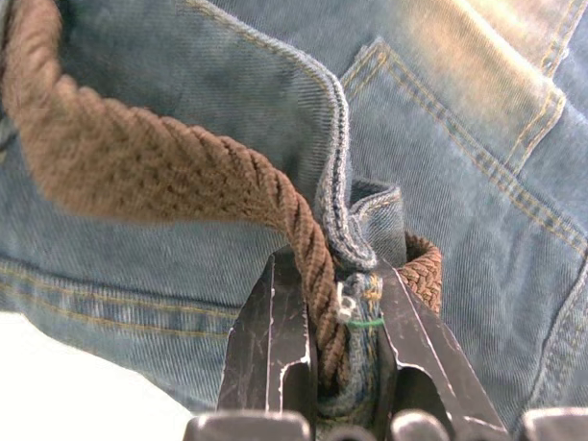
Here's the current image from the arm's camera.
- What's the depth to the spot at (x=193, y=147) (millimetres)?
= 79
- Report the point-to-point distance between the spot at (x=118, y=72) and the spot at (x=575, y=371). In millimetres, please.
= 225
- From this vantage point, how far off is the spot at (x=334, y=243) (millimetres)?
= 74
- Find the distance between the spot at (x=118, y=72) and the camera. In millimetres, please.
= 105
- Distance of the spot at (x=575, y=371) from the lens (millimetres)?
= 175
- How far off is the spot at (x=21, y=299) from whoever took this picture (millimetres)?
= 109
